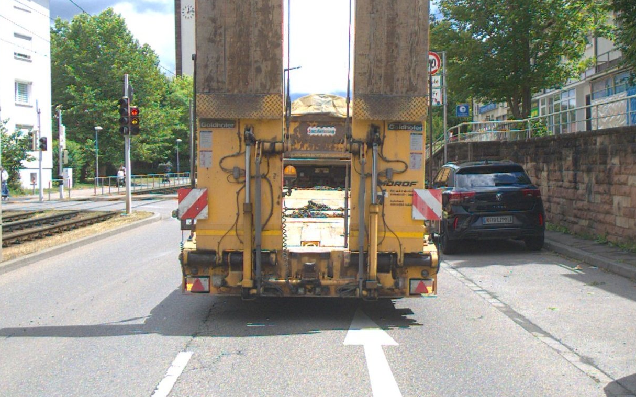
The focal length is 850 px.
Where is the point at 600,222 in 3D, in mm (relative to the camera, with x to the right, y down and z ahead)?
(4865, 396, 14507)

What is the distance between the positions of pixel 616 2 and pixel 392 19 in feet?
44.6

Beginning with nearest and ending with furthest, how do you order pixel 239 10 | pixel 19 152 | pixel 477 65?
1. pixel 239 10
2. pixel 477 65
3. pixel 19 152

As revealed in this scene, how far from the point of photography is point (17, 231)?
22.3 meters

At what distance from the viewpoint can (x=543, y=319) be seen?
8.48 m

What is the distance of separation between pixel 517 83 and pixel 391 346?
1858 centimetres

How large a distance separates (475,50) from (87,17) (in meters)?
45.9

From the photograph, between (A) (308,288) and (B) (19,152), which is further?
(B) (19,152)

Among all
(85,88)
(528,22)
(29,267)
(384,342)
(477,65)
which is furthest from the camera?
(85,88)

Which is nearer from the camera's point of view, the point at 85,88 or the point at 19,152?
the point at 19,152

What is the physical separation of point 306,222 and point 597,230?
23.9 ft

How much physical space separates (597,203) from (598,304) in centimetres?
600

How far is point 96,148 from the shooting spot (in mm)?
63652

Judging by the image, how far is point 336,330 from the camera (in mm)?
7886

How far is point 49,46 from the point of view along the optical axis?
54298 mm

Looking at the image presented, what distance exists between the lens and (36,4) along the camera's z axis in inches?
2082

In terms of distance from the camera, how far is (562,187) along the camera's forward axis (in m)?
16.6

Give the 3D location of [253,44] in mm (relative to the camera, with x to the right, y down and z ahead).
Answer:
(-614, -1402, 8020)

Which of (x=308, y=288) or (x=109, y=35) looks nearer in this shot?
(x=308, y=288)

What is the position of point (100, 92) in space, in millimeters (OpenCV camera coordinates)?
(-16342, -7633, 63559)

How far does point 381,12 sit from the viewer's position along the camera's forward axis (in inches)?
317

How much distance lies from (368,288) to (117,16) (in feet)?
205

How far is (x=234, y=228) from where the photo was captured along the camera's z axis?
832 centimetres
